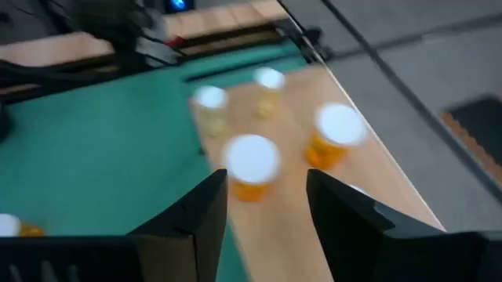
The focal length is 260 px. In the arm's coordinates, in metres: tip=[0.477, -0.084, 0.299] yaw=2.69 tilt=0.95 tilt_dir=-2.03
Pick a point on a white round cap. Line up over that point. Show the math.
White round cap: at (252, 157)
Where the gripper would land: (258, 252)
Error right in the picture ≈ -0.007 m
Error up in the picture ≈ 0.062 m
Picture right, in the arm's axes = (cos(yaw), sin(yaw)) = (cos(2.69), sin(2.69)) = (-0.900, 0.436)
Picture up, in the arm's axes = (-sin(yaw), cos(yaw)) = (-0.436, -0.900)
Move = error right × picture right + error up × picture up = -0.007 × (-0.900, 0.436) + 0.062 × (-0.436, -0.900) = (-0.021, -0.059) m
Goal = tip + move = (0.477, -0.084) + (-0.021, -0.059) = (0.456, -0.143) m
Length of the move = √((-0.021)² + (-0.059)²) = 0.063 m
Already lined up (within 0.02 m)? 0.063 ≥ 0.02, so no
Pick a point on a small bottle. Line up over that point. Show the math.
Small bottle: at (271, 79)
Where the gripper would land: (258, 252)
Error right in the picture ≈ 0.014 m
Error up in the picture ≈ 0.155 m
Picture right, in the arm's axes = (cos(yaw), sin(yaw)) = (cos(2.69), sin(2.69)) = (-0.900, 0.436)
Picture up, in the arm's axes = (-sin(yaw), cos(yaw)) = (-0.436, -0.900)
Move = error right × picture right + error up × picture up = 0.014 × (-0.900, 0.436) + 0.155 × (-0.436, -0.900) = (-0.080, -0.133) m
Goal = tip + move = (0.477, -0.084) + (-0.080, -0.133) = (0.397, -0.217) m
Length of the move = √((-0.080)² + (-0.133)²) = 0.155 m
Already lined up (within 0.02 m)? 0.155 ≥ 0.02, so no
